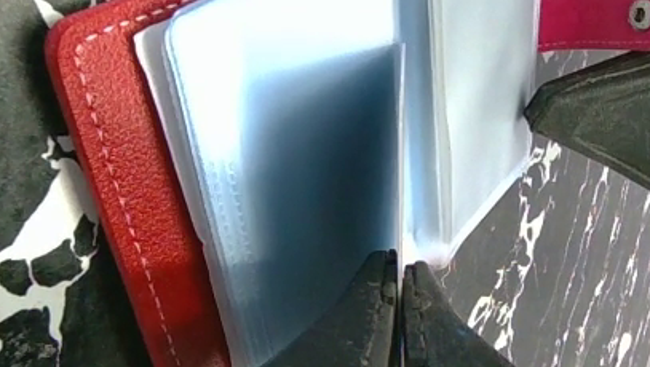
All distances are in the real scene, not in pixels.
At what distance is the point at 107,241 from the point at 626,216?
0.395 m

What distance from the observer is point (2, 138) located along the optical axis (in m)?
0.100

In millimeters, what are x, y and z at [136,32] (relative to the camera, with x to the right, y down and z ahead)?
(-28, -22, 107)

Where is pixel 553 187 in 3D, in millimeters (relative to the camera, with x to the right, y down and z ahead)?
(101, 2, 296)

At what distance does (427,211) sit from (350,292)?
66 millimetres

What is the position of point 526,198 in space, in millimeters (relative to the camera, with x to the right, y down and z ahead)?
(81, 6, 271)

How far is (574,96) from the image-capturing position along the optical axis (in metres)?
0.196

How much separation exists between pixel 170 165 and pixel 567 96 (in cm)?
12.7

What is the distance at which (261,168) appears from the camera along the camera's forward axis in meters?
0.128

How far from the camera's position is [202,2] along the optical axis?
0.358ft

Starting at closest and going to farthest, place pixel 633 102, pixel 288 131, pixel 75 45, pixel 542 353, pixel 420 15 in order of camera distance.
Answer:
pixel 75 45
pixel 288 131
pixel 420 15
pixel 633 102
pixel 542 353

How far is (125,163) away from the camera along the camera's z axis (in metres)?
0.110

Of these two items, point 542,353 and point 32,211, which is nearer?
point 32,211

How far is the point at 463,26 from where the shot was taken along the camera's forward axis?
168mm

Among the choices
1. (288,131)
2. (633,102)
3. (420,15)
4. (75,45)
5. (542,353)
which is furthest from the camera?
(542,353)

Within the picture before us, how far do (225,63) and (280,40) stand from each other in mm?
14

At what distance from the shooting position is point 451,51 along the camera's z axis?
165 mm

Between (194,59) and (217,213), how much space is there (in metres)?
0.027

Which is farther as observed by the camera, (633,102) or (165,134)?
(633,102)

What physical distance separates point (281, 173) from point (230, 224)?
16 mm

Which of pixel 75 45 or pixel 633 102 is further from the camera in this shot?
pixel 633 102

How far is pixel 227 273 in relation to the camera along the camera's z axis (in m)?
0.126

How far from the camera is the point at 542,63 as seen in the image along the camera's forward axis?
0.249 meters
